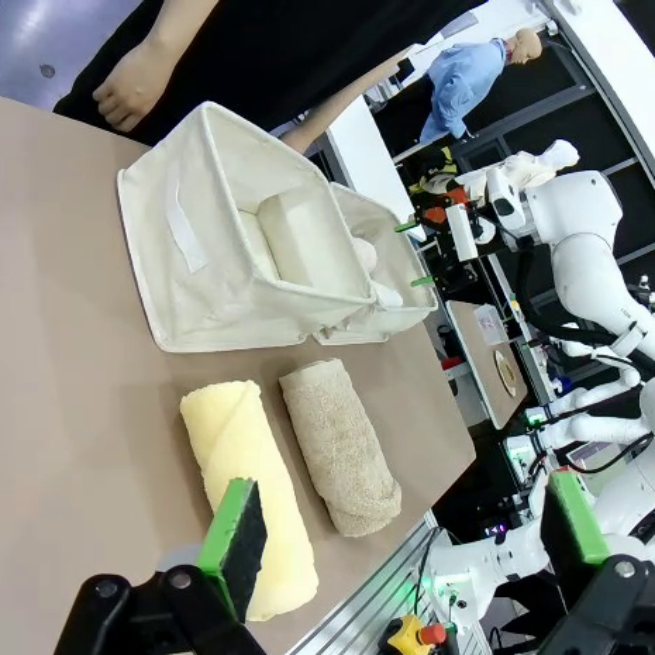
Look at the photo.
> Which is closer to the camera if you compare the beige towel seen at (341, 445) and the pale yellow towel seen at (247, 440)?
The pale yellow towel
> Longest visible extent of the beige towel seen at (341, 445), in cm?
About 20.7 cm
> Would you mind estimating how wide the beige towel seen at (341, 445) is, in cm?
About 8.8 cm
